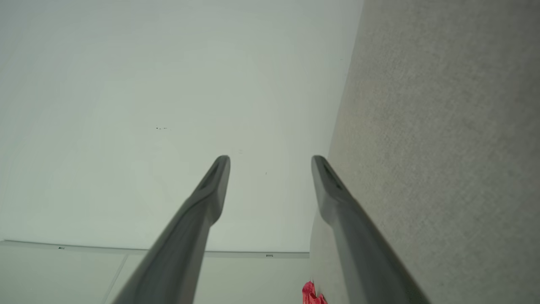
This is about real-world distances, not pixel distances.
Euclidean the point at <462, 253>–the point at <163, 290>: 19 centimetres
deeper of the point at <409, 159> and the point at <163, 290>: the point at <409, 159>
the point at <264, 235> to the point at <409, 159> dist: 95 centimetres
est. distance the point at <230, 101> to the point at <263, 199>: 45 centimetres
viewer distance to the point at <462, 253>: 14 centimetres
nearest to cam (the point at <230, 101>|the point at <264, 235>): the point at <230, 101>
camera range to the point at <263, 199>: 87 centimetres
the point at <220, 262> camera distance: 110 centimetres
